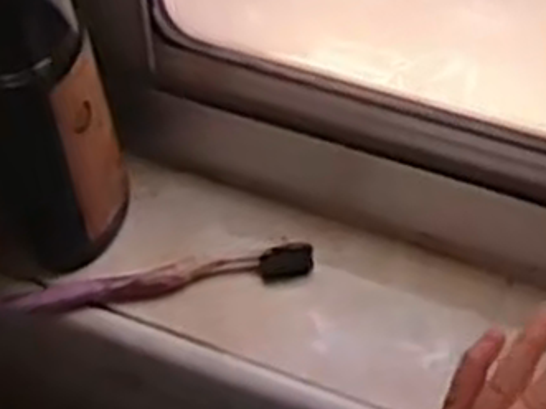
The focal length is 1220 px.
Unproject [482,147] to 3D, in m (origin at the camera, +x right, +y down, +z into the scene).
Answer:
(0.110, -0.030, 0.638)

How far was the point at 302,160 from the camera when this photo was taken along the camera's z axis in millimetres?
718

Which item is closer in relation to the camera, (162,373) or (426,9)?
(426,9)

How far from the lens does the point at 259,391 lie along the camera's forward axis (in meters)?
0.635

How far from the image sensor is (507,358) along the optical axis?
57.7cm

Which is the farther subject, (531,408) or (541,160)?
(541,160)

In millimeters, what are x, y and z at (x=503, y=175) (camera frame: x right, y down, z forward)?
(122, -15, 643)

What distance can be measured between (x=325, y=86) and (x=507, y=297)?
159 millimetres

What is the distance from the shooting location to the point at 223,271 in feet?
2.223

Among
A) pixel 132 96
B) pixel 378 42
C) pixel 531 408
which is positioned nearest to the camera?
pixel 531 408

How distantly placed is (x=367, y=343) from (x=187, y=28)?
19.6 cm

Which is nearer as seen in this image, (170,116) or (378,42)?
(378,42)

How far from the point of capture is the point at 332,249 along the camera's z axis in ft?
2.224

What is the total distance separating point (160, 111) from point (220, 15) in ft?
0.285

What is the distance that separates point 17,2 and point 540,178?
10.93 inches

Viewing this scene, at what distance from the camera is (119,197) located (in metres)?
0.676

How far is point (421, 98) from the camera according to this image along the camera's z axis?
24.84 inches

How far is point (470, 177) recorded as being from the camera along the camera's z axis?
650 millimetres

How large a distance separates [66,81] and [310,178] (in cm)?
17.7

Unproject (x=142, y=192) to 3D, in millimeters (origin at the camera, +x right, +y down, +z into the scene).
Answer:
(-76, -7, 712)

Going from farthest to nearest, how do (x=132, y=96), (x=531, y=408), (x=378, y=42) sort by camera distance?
(x=132, y=96)
(x=378, y=42)
(x=531, y=408)

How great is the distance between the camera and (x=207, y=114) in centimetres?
70.6

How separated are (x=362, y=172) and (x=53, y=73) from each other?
20.7 cm
